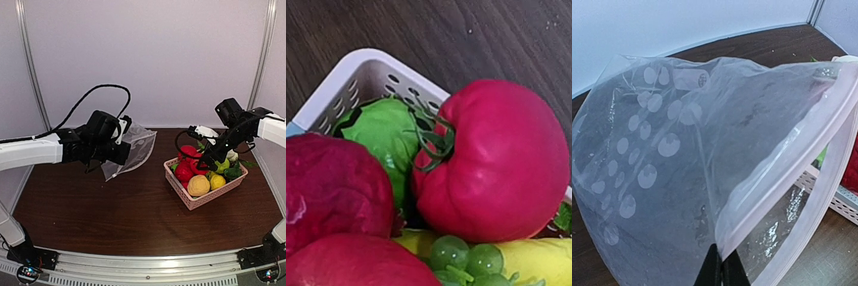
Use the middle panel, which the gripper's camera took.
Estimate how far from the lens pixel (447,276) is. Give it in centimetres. 13.7 centimeters.
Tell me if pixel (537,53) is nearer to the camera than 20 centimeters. Nope.
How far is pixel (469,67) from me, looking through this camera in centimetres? 30.2 centimeters.
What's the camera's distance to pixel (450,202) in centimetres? 14.1 centimeters.
